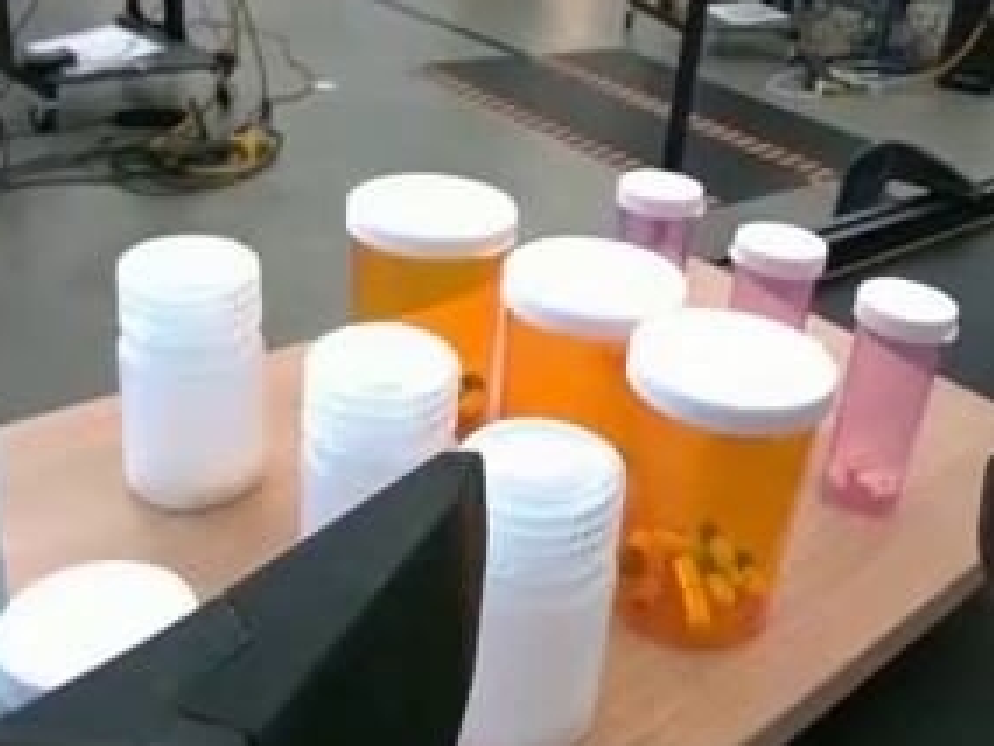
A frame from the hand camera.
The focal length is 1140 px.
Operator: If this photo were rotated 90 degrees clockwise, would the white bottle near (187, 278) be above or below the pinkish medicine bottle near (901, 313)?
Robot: Above
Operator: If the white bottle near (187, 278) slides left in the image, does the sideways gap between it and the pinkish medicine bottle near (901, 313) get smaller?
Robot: No
